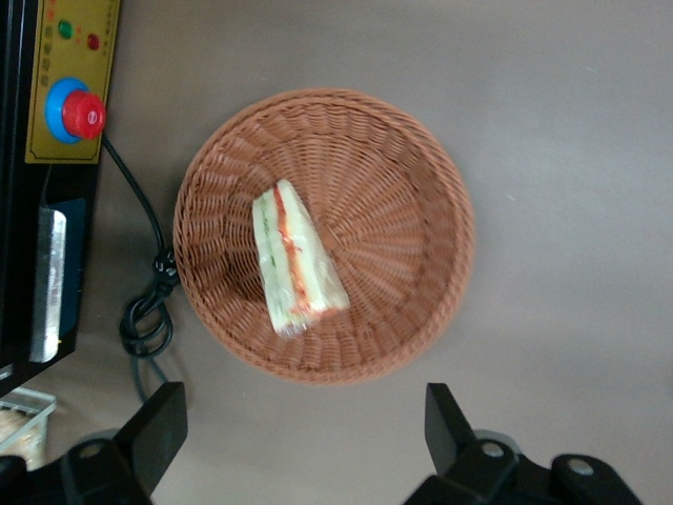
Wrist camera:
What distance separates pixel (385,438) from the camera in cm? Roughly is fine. About 50 centimetres.
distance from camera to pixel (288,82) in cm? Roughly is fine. About 42 centimetres.
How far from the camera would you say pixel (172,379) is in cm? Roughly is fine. About 50 centimetres.
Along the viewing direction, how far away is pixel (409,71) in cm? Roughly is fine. About 41 centimetres.
